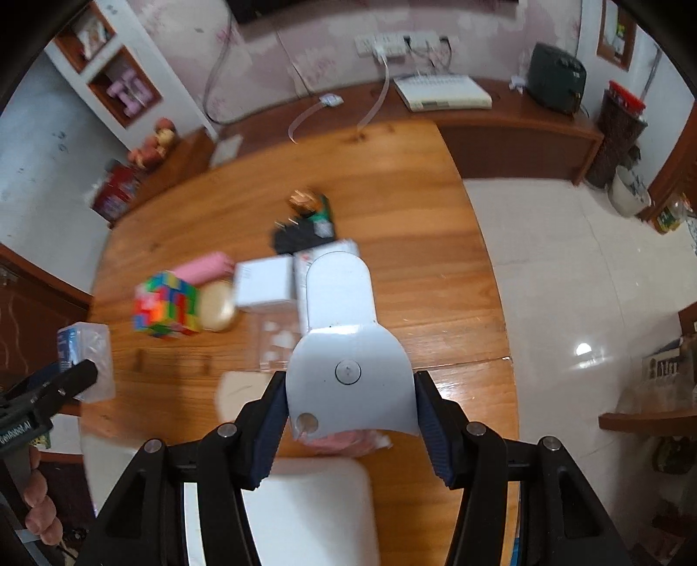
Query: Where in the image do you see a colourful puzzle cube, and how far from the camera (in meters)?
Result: (167, 302), 0.217 m
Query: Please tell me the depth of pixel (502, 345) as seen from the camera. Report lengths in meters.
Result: 0.195 m.
